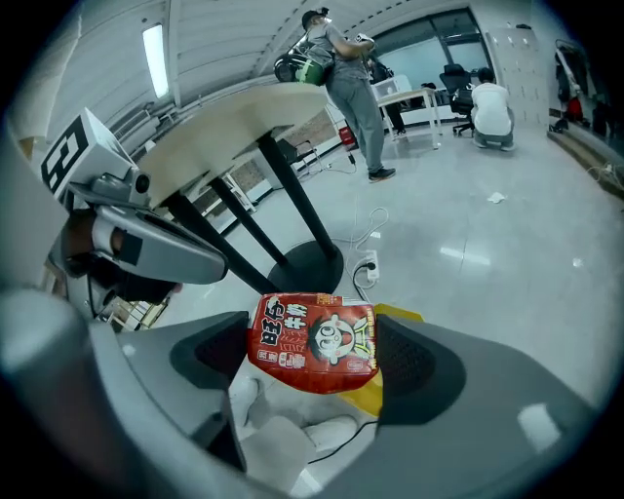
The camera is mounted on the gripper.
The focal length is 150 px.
What's the z-distance of the surface at [287, 257] from the camera? Round it. Tell me briefly.
=> The surface at [287, 257] is at a depth of 1.1 metres.
Tell me which of the surface at [436, 222] and the surface at [275, 212] sits nearer to the lens. Answer in a sentence.
=> Between the surface at [275, 212] and the surface at [436, 222], the nearer to the camera turns out to be the surface at [436, 222].
Between the surface at [290, 159] and the surface at [357, 247], what's closest to the camera? Answer in a sentence.
=> Depth-wise, of the surface at [290, 159] and the surface at [357, 247], the nearer is the surface at [357, 247].
Estimate the camera's range to the surface at [250, 169]. Round it. Answer in a sentence.
=> In this image, the depth of the surface at [250, 169] is roughly 3.1 metres.
